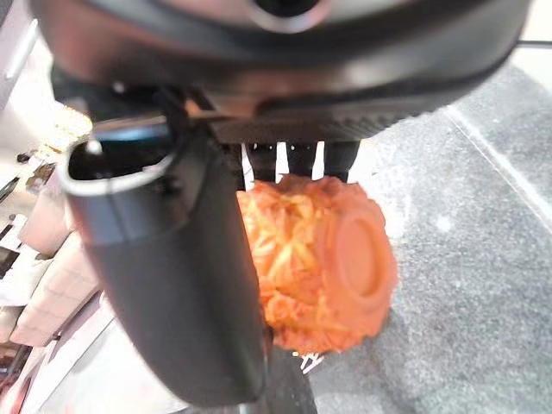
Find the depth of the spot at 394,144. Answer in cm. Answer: 54.8
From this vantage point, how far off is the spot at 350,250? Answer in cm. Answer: 10.0
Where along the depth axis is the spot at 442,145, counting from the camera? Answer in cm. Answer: 46.4
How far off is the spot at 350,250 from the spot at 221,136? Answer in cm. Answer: 6.4
